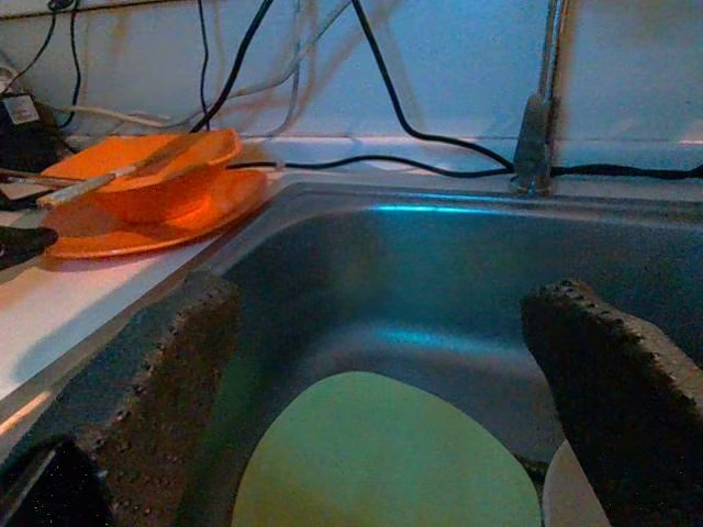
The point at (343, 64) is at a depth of 0.466m.
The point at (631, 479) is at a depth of 0.069m.
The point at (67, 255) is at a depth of 0.356m.
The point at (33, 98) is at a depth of 0.640m.
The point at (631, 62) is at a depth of 0.387m.
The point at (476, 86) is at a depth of 0.436m.
